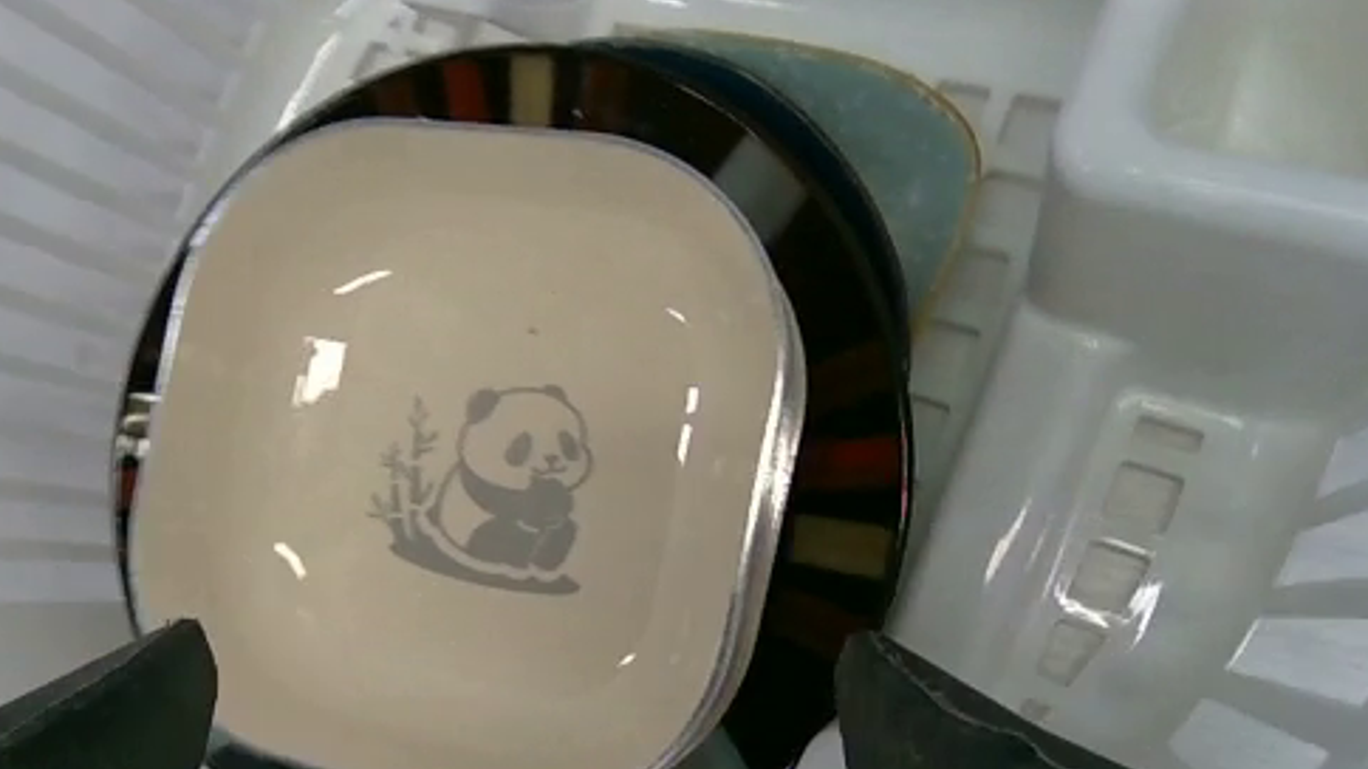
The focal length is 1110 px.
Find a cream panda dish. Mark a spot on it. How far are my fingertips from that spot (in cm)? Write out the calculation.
Where the fingertips would meet: pixel (522, 657), depth ≈ 14.9 cm
Cream panda dish: pixel (476, 425), depth ≈ 26.6 cm
Ahead = object depth − fingertip depth = 26.6 − 14.9 = 11.7 cm
Right of the fingertips ≈ -1.6 cm
Down from the fingertips ≈ -4.3 cm
Straight-line distance = √(ahead² + right² + down²) = √(11.7² + (-1.6)² + (-4.3)²) = 12.6 cm
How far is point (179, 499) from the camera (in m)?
0.264
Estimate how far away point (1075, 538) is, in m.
0.280
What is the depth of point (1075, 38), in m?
0.290
